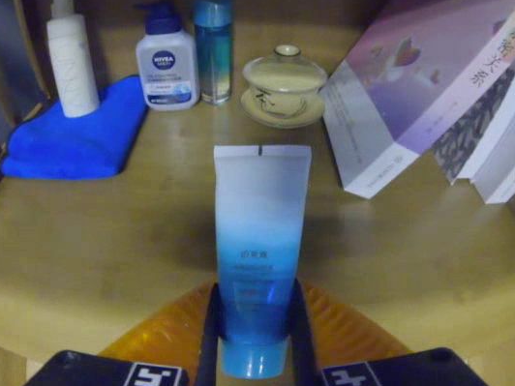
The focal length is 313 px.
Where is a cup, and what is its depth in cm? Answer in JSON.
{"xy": [282, 86], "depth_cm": 27.2}
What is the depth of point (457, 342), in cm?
14.3
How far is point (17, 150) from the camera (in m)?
0.234
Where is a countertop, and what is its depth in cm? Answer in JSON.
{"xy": [67, 262], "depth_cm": 18.3}
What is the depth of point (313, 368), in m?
0.066
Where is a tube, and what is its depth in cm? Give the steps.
Position in the image: (260, 235)
Endpoints: (217, 262), (297, 262)
Apparent size = 297 - 217 = 80 px
True size ≈ 3.1 cm
Depth = focal length × true size / apparent size = 313 × 3.1 / 80 = 12.1 cm
